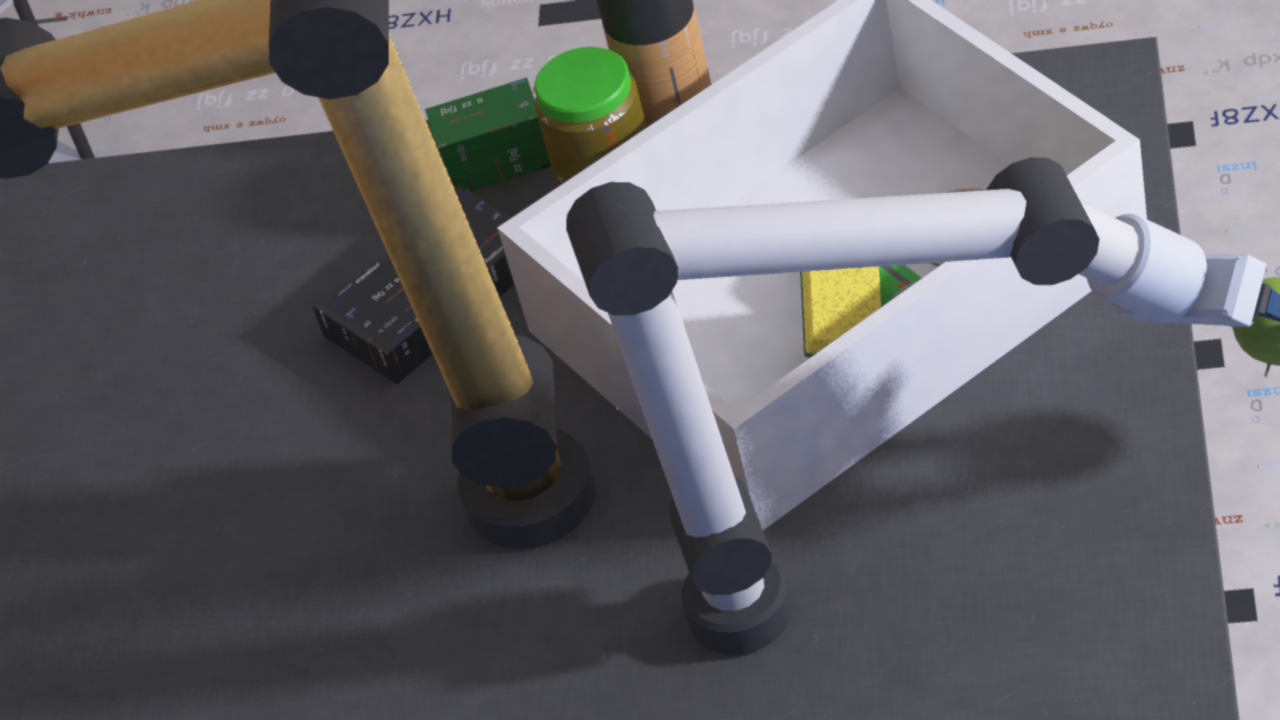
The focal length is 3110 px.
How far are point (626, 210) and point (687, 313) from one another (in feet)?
1.710

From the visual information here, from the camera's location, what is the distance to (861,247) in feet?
6.654

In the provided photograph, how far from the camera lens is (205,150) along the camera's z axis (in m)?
2.743

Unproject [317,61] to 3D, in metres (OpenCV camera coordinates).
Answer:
(-0.208, -0.192, 2.008)

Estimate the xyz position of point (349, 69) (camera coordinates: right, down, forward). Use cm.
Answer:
(-18.8, -18.8, 201.5)

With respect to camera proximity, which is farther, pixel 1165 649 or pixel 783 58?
pixel 783 58

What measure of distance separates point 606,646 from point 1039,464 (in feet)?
1.156

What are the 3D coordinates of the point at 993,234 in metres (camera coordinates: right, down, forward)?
(0.233, -0.083, 2.054)

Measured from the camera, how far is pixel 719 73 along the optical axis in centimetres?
393.3

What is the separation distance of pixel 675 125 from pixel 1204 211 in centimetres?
130.1

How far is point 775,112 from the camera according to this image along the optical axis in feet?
8.359

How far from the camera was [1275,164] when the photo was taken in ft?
11.975

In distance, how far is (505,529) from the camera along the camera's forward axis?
2.349 m

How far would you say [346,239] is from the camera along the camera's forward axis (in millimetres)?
2634

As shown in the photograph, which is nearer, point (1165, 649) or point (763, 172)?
point (1165, 649)

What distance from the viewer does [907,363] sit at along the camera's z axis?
2.339 m

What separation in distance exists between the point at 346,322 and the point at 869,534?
1.575ft

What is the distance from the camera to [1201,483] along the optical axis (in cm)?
229.2

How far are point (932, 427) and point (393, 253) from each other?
46.3cm

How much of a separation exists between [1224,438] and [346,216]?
1.170 metres

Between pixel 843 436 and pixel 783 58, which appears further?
pixel 783 58
